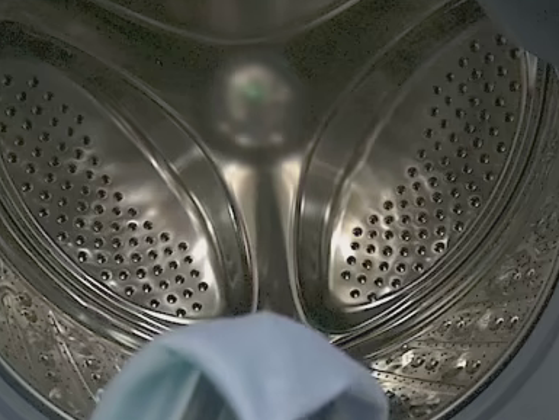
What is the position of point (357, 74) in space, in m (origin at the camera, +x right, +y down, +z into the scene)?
(0.056, -0.097, 0.523)

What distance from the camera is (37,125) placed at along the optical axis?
21.05 inches

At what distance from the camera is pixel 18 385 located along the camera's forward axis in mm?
337

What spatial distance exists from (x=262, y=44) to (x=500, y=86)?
0.18m

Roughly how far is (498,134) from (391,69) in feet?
0.34

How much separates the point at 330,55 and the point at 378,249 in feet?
0.55

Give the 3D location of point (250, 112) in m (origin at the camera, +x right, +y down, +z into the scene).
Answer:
(-0.022, -0.071, 0.532)

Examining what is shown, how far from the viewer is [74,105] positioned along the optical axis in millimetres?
531

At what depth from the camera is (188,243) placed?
584mm

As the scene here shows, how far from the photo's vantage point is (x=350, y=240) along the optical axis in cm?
58.5

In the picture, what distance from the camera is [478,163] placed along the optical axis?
564 millimetres

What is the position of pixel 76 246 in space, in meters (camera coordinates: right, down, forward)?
(-0.160, 0.030, 0.562)

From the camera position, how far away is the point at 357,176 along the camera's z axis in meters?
0.56

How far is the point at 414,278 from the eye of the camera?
0.60 metres

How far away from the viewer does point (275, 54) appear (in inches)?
20.04
